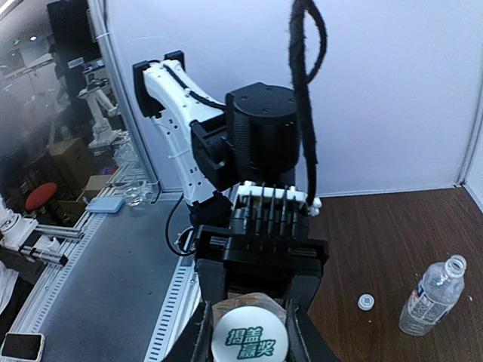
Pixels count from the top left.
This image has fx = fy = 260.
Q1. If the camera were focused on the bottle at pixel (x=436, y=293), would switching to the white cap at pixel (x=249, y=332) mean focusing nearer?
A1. Yes

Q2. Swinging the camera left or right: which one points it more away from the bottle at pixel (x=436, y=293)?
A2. Left

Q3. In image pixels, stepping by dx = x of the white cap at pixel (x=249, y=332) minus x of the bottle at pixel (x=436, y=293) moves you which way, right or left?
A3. Left

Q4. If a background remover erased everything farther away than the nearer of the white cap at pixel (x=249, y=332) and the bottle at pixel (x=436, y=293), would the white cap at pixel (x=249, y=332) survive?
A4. Yes

